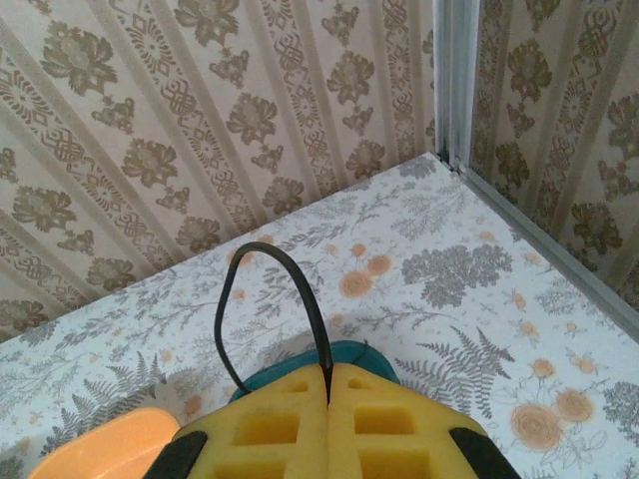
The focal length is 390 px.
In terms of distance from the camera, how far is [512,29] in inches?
16.99

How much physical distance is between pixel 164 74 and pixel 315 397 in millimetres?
450

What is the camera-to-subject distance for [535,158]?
488 mm

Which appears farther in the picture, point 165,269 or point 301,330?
point 165,269

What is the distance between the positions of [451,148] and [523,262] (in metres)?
0.238

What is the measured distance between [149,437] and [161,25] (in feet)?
1.404

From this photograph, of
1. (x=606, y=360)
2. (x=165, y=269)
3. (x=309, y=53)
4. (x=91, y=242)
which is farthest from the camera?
(x=165, y=269)

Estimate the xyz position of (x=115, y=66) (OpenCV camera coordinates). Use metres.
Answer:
(-0.219, -0.183, 0.407)

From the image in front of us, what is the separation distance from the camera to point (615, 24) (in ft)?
1.066

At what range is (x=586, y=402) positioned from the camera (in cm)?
35.3

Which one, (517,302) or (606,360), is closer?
(606,360)

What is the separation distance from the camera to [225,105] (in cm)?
47.8

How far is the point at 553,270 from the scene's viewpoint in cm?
44.5

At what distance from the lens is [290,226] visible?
58.7cm

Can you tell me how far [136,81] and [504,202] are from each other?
1.598 ft

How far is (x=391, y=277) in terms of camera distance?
48.7 centimetres

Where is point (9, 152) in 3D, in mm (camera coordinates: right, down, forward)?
(-344, -96, 423)
